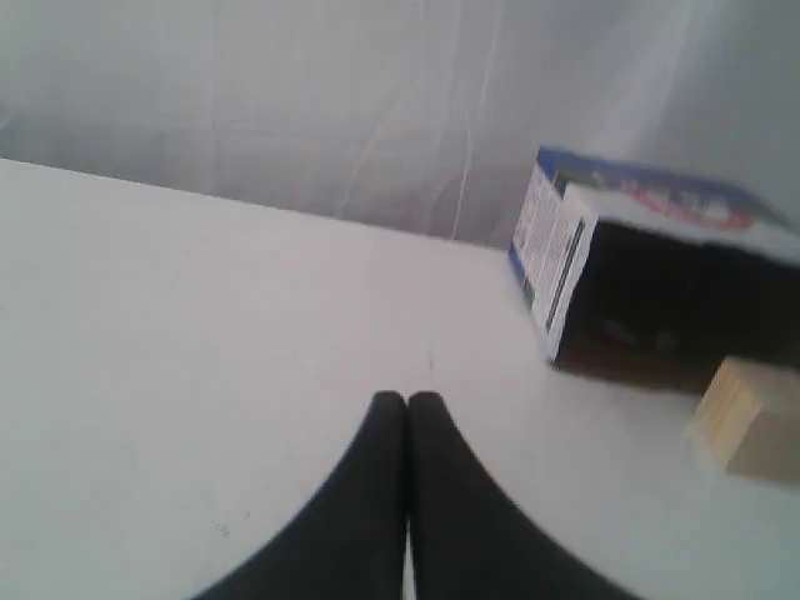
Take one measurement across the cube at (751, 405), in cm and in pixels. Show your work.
Real size: about 8.2 cm
Opposite edges: (742, 474), (758, 364)
Apparent size = sqrt((758 - 742)^2 + (474 - 364)^2) = 111 px
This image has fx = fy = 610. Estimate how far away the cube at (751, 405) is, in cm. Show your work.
Depth = focal length * real size / apparent size = 610 * 8.2 / 111 = 45.1 cm
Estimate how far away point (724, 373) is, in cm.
47.6
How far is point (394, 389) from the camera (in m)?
0.450
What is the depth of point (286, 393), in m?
0.421
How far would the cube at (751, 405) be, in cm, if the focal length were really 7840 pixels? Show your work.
Depth = focal length * real size / apparent size = 7840 * 8.2 / 111 = 579.2 cm
